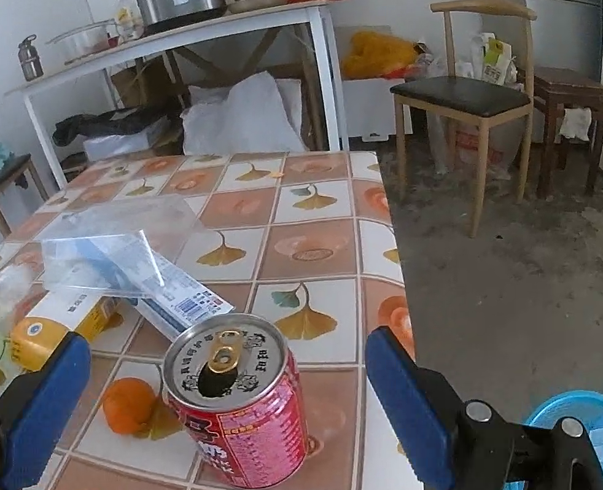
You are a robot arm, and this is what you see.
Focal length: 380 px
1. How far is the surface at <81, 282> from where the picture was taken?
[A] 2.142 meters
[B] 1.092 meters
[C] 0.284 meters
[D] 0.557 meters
C
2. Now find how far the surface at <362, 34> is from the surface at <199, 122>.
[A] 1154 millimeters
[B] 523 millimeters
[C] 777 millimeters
A
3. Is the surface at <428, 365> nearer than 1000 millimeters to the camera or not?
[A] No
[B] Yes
B
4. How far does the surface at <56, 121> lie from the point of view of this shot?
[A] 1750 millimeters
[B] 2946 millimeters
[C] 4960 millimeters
A
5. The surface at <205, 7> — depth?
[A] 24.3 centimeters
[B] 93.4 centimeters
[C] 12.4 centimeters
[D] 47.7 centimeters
B
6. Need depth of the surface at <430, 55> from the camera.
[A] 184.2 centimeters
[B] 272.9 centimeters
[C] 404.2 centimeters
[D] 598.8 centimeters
A
